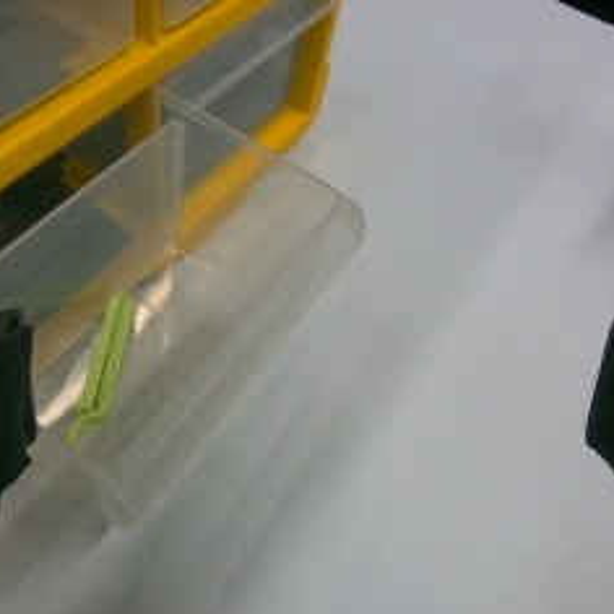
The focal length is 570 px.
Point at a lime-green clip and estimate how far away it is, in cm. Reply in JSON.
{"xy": [118, 326], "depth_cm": 22.8}
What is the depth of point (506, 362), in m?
0.282
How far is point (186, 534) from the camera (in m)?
0.219
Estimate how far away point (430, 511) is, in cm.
23.8
